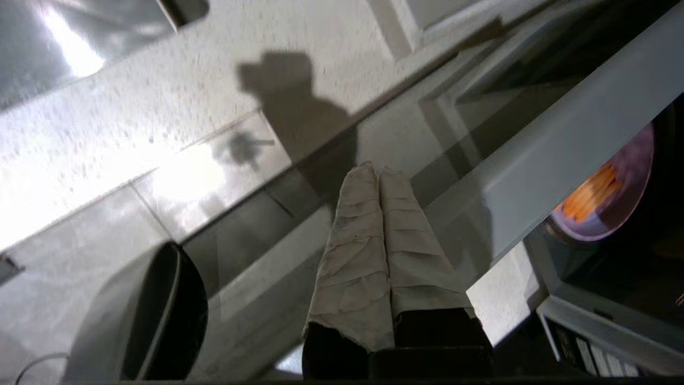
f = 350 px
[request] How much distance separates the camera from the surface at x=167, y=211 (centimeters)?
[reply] 36.3
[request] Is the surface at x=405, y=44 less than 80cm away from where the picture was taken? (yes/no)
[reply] Yes.
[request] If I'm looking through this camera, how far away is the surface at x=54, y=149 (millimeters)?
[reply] 321
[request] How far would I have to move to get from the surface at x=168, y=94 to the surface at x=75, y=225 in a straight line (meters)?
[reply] 0.157
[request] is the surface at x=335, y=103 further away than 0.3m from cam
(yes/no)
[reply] Yes.
